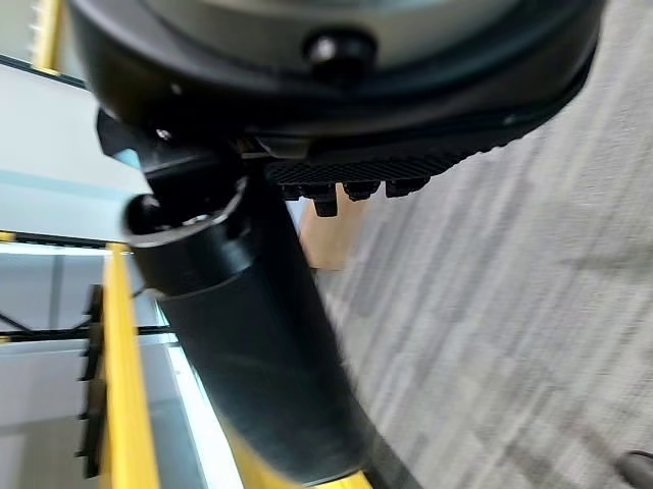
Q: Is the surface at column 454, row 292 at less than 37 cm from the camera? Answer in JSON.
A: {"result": false}
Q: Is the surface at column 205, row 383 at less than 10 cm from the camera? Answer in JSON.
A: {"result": true}
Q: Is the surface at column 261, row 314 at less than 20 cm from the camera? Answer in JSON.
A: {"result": true}
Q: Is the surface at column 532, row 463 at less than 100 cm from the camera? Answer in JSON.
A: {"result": true}
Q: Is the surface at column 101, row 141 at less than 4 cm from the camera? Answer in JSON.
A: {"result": false}
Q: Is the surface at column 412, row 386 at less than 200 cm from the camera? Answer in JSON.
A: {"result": true}
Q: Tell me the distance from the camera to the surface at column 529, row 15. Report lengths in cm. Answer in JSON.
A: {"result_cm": 4.3}
